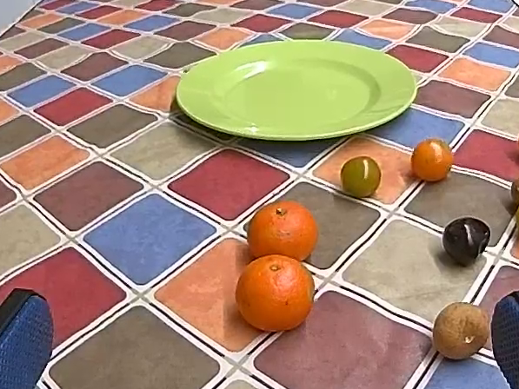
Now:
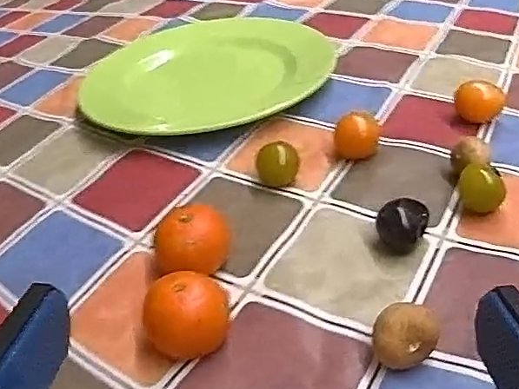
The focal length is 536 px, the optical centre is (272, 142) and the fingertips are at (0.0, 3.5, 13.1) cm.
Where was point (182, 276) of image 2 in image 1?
[277, 259]
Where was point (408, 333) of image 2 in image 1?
[465, 327]
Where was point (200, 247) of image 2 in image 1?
[291, 238]
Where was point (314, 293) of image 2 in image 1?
[384, 289]
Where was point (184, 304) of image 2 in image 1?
[278, 283]
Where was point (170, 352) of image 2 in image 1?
[258, 324]
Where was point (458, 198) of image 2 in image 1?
[515, 225]
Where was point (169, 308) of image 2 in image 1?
[262, 286]
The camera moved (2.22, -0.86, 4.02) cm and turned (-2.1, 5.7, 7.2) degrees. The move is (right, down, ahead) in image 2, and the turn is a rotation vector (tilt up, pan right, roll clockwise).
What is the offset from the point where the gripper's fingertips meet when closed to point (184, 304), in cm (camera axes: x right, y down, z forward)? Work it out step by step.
Match in image 1: (278, 283)
Lens distortion: too large to triangulate
Depth: about 21.4 cm
Right of the camera: about -3.6 cm
Down from the camera: about 6.8 cm
Offset = (right, down, depth) - fingertips = (-3.6, 6.8, 21.4) - (0.0, 3.5, 13.1) = (-3.6, 3.3, 8.3) cm
Between the fingers? no
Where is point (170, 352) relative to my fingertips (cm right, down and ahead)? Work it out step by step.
Match in image 1: (258, 324)
Lens distortion: too large to triangulate
Depth: about 21.3 cm
Right of the camera: about -4.3 cm
Down from the camera: about 8.9 cm
Offset = (right, down, depth) - fingertips = (-4.3, 8.9, 21.3) - (0.0, 3.5, 13.1) = (-4.3, 5.4, 8.2) cm
Between the fingers? no
